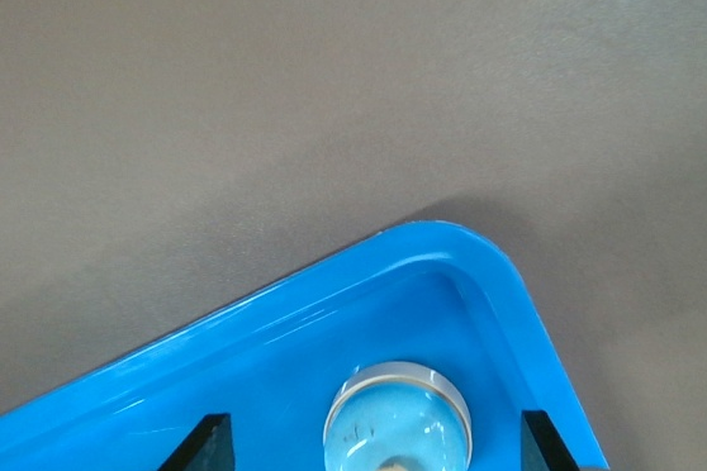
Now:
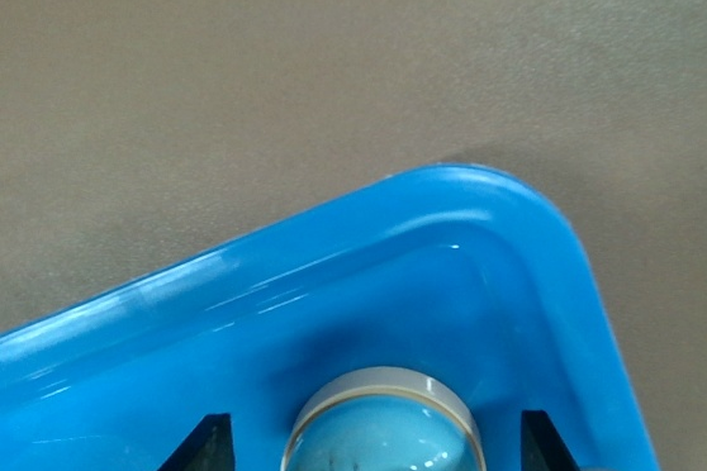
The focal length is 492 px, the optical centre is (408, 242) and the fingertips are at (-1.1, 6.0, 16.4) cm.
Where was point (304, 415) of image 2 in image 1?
[339, 397]
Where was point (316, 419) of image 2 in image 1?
[345, 400]
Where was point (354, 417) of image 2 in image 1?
[372, 398]
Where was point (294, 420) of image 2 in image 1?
[331, 402]
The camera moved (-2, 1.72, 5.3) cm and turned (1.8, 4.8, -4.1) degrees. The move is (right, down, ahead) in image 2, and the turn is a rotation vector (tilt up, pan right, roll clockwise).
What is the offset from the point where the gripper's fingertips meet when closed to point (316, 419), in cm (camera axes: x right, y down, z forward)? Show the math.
Same point in image 1: (345, 400)
Lens distortion: small
Without the rotation = (345, 400) rotated by (-1.8, -4.8, 4.1) degrees = (290, 413)
Disparity in x = 290 - 316 = -26 px
Pixels from centre = 290 - 408 = -118 px
Depth = (focal length * move right - pixels from centre * move ahead) / disparity = (492 * (-2) - (-118) * 5.3) / (-26) = (-984 - (-625.4)) / (-26) = -358.6 / (-26) = 13.8 cm
Right of the camera = (x - centre x) * depth / focal length = (316 - 408) * 13.8 / 492 = -2.6 cm
Down from the camera = (y - centre y) * depth / focal length = (419 - 242) * 13.8 / 492 = 5.0 cm
Offset = (right, down, depth) - fingertips = (-2.6, 5.0, 13.8) - (-1.1, 6.0, 16.4) = (-1.5, -1.0, -2.6) cm
Would the fingertips close on that exact spot? maybe
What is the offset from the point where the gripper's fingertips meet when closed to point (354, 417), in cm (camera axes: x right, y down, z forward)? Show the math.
Same point in image 1: (372, 398)
Lens distortion: small
Without the rotation = (372, 398) rotated by (-1.8, -4.8, 4.1) degrees = (318, 412)
Disparity in x = 318 - 354 = -36 px
Pixels from centre = 318 - 408 = -90 px
Depth = (focal length * move right - pixels from centre * move ahead) / disparity = (492 * (-2) - (-90) * 5.3) / (-36) = (-984 - (-477)) / (-36) = -507 / (-36) = 14.1 cm
Right of the camera = (x - centre x) * depth / focal length = (354 - 408) * 14.1 / 492 = -1.5 cm
Down from the camera = (y - centre y) * depth / focal length = (417 - 242) * 14.1 / 492 = 5.0 cm
Offset = (right, down, depth) - fingertips = (-1.5, 5.0, 14.1) - (-1.1, 6.0, 16.4) = (-0.4, -1.0, -2.3) cm
Would the fingertips close on that exact spot? maybe
